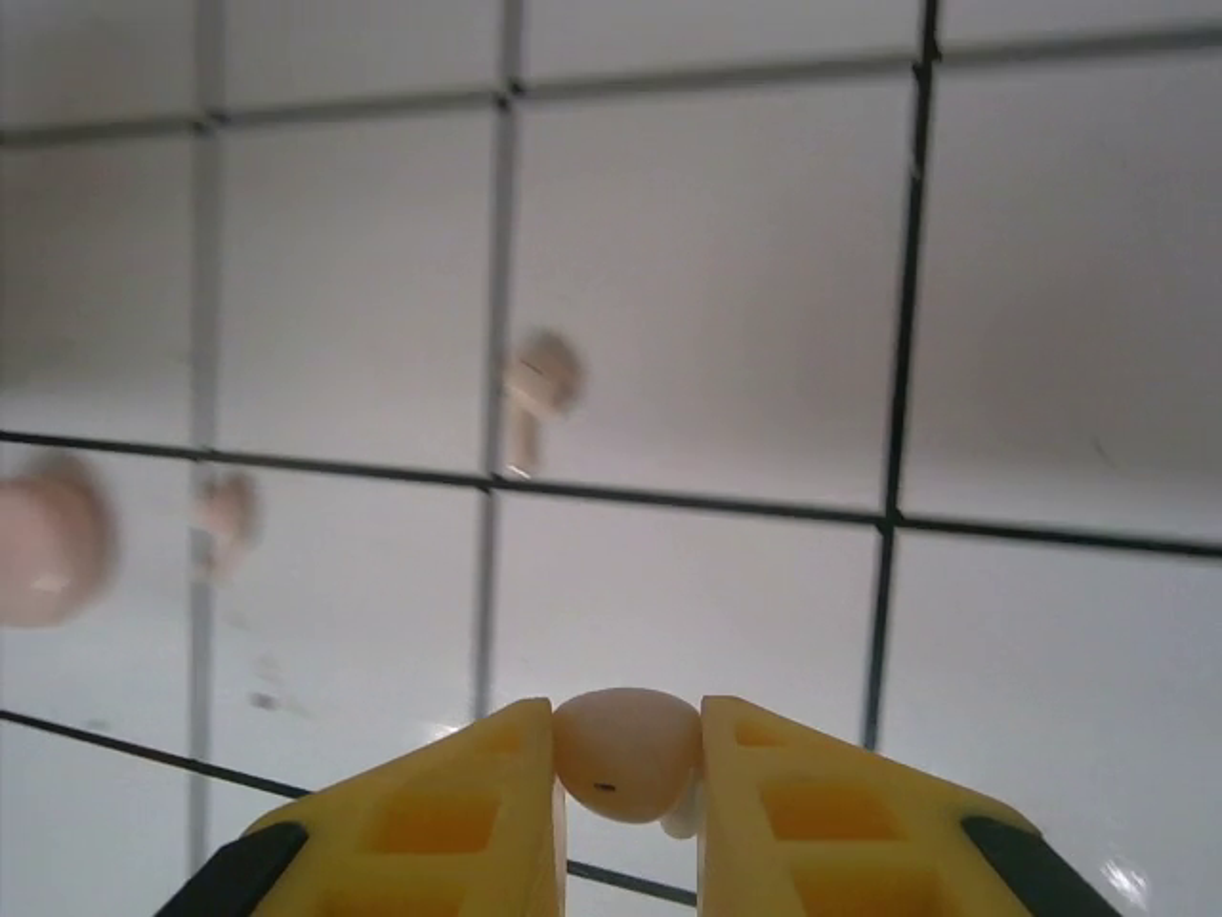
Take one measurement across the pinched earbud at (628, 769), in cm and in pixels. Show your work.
Physical size ≈ 1.5 cm
Endpoints: (628, 688), (628, 822)
Size in pixels = 822 - 688 = 134 px
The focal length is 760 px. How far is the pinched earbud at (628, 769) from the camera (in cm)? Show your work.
Depth = focal length × physical size / size in pixels = 760 × 1.5 / 134 = 8.5 cm
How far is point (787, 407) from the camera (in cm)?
17.4
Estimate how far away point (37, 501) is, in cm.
24.2
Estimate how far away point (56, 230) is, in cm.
24.7
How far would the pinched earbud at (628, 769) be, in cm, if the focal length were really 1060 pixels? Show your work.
Depth = focal length × physical size / size in pixels = 1060 × 1.5 / 134 = 11.9 cm
